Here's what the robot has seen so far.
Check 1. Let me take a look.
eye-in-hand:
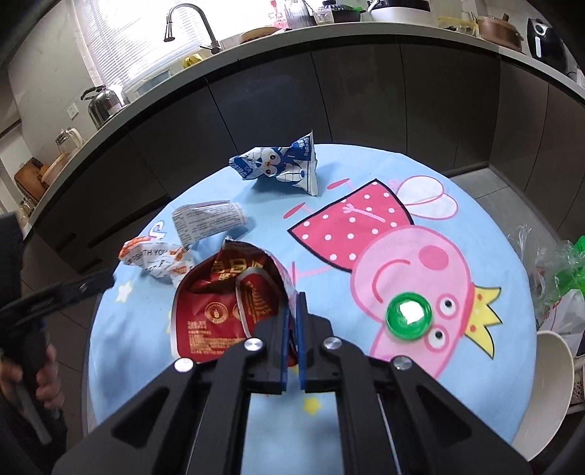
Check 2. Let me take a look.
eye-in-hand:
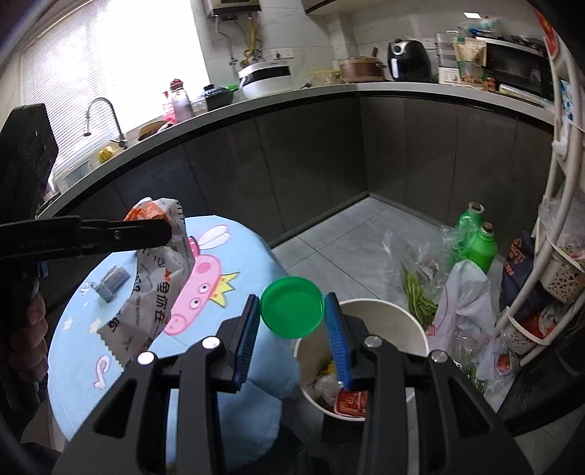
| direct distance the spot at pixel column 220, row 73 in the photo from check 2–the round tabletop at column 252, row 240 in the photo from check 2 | 140 cm |
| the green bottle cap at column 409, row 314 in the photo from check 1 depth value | 15 cm |
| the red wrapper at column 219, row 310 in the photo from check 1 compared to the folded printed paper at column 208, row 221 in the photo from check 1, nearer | the red wrapper |
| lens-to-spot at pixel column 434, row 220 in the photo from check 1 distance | 20 cm |
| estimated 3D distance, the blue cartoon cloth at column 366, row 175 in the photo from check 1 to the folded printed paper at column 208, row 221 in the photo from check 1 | 20 cm |
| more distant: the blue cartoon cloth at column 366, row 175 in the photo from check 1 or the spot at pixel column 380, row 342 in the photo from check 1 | the blue cartoon cloth at column 366, row 175 in the photo from check 1 |
